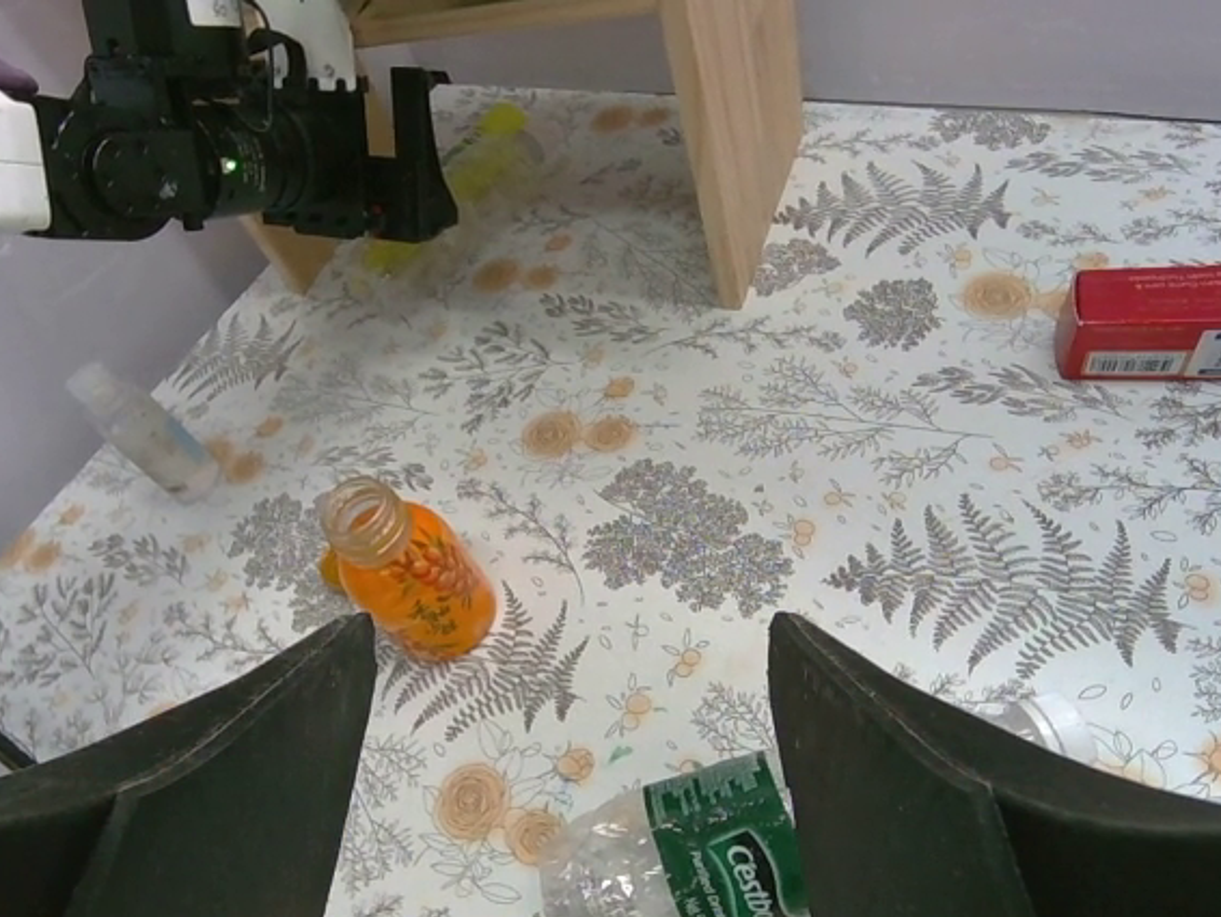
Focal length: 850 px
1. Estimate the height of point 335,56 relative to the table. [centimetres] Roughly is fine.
Point 335,56 is 21 cm above the table.
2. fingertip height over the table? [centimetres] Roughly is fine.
The fingertips are 27 cm off the table.
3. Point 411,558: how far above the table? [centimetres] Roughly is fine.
Measured up from the table, point 411,558 is at 9 cm.
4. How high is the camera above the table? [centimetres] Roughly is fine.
The lens's height over the table is 40 cm.
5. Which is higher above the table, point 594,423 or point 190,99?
The one that's higher is point 190,99.
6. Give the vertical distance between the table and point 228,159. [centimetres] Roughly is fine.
Relative to the table, the height of point 228,159 is 22 cm.
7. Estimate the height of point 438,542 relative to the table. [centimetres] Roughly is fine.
Relative to the table, the height of point 438,542 is 8 cm.
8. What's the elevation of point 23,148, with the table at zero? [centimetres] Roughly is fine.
Point 23,148 is 28 cm above the table.
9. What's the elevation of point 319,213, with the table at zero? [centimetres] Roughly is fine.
Measured up from the table, point 319,213 is at 15 cm.
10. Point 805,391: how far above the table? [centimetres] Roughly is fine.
Relative to the table, the height of point 805,391 is 0 cm.
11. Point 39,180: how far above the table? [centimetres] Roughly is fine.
Relative to the table, the height of point 39,180 is 27 cm.
